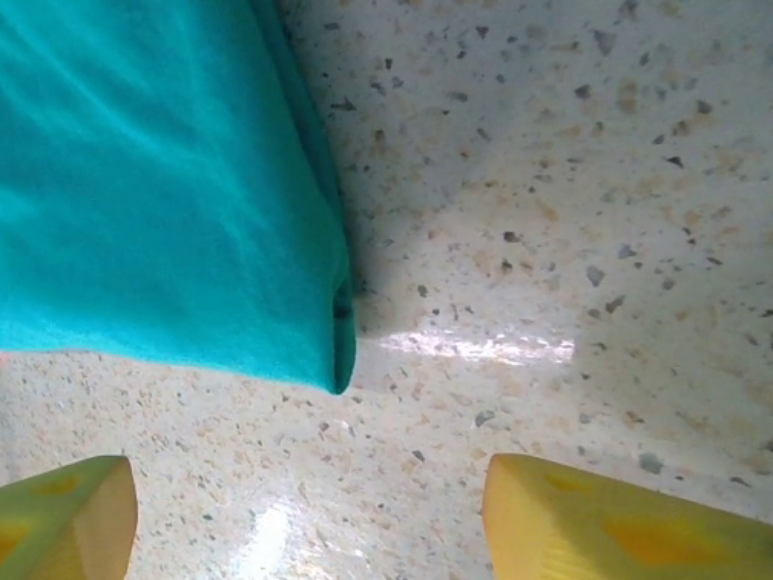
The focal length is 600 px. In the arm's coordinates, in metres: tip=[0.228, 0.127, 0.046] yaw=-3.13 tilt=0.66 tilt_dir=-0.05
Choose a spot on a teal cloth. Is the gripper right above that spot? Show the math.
Teal cloth: at (68, 60)
Going straight down, the gripper lands at: (426, 371)
Error right in the picture ≈ -0.081 m
Error up in the picture ≈ 0.058 m
Picture right, in the arm's axes = (cos(yaw), sin(yaw)) = (cos(-3.13), sin(-3.13)) = (-1.000, -0.012)
Picture up, in the arm's axes = (-sin(yaw), cos(yaw)) = (0.012, -1.000)
Move = error right * picture right + error up * picture up = -0.081 * (-1.000, -0.012) + 0.058 * (0.012, -1.000) = (0.082, -0.057) m
Target = tip + move = (0.228, 0.127) + (0.082, -0.057) = (0.310, 0.070) m
Length of the move = sqrt(0.082^2 + (-0.057)^2) = 0.100 m
Lined up (within 0.02 m)? 0.100 >= 0.02, so no
